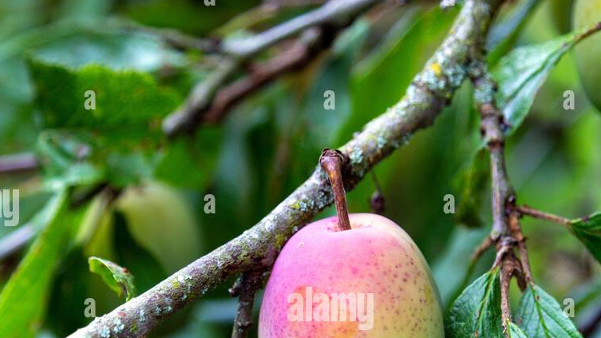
1. Distance of the pink and yellow plum located at (350,336) from the lens? In cm, please. Format: JSON
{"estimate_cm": 27.6}
2. How much distance lies between the pink and yellow plum located at (350,336) and the plum stem located at (337,184), point to point? In cm, please. Format: JSON
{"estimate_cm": 3.0}
3. Which is more close to camera, the spot at (97,121) or the spot at (183,335)? Format: JSON
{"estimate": "spot at (97,121)"}
